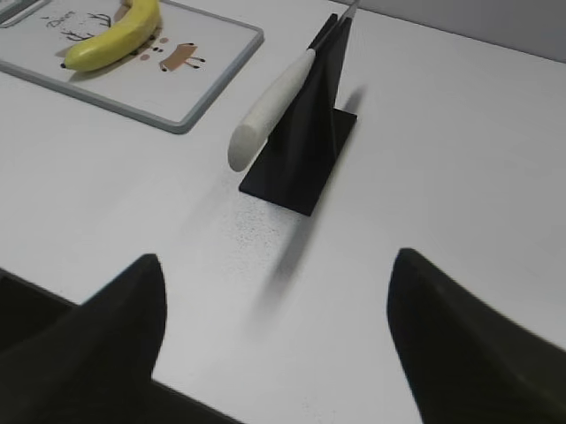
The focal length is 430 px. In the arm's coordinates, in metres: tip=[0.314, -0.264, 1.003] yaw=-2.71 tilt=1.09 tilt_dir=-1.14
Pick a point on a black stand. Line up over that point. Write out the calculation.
Black stand: at (302, 146)
Where the gripper would land: below the image
Error right in the image ≈ 0.025 m
Error up in the image ≈ 0.236 m
Image right, in the arm's axes = (cos(yaw), sin(yaw)) = (cos(-2.71), sin(-2.71)) = (-0.908, -0.418)
Image up, in the arm's axes = (-sin(yaw), cos(yaw)) = (0.418, -0.908)
Move = error right * image right + error up * image up = 0.025 * (-0.908, -0.418) + 0.236 * (0.418, -0.908) = (0.076, -0.225) m
New position = tip + move = (0.314, -0.264) + (0.076, -0.225) = (0.390, -0.489) m
Length of the move = sqrt(0.076^2 + (-0.225)^2) = 0.237 m
Lined up already (within 0.02 m)? 0.237 >= 0.02, so no
